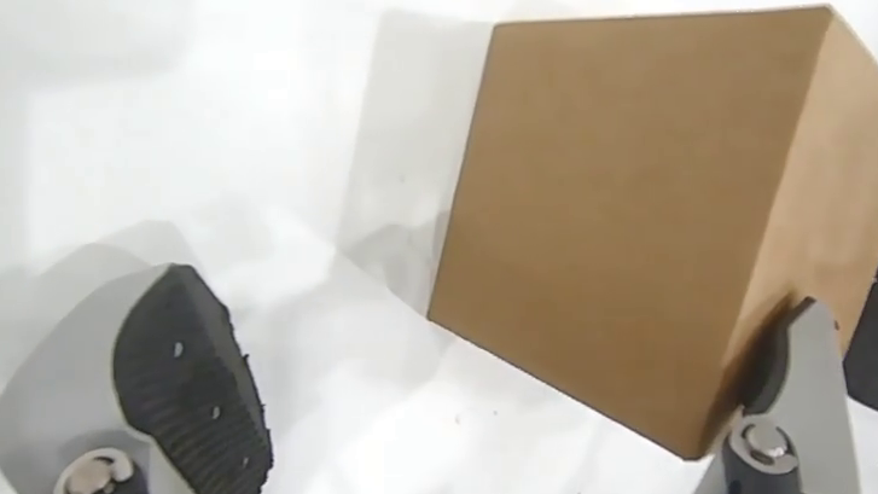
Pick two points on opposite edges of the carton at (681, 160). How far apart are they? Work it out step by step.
True size ≈ 8.2 cm
Edges: (591, 406), (736, 12)
Size in pixels = √((736 − 591)² + (406 − 12)²) = 420 px
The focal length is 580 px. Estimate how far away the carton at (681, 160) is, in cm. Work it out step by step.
Depth = focal length × true size / size in pixels = 580 × 8.2 / 420 = 11.3 cm
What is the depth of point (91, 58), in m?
0.09
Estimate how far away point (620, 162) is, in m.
0.12
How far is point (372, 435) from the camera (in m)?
0.16
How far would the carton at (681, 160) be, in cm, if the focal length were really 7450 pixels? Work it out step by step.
Depth = focal length × true size / size in pixels = 7450 × 8.2 / 420 = 145.5 cm
